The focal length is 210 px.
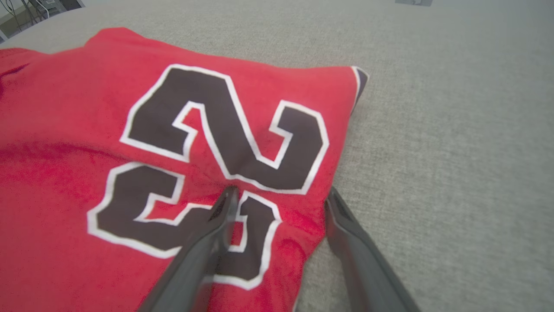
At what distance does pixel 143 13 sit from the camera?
27.1 cm
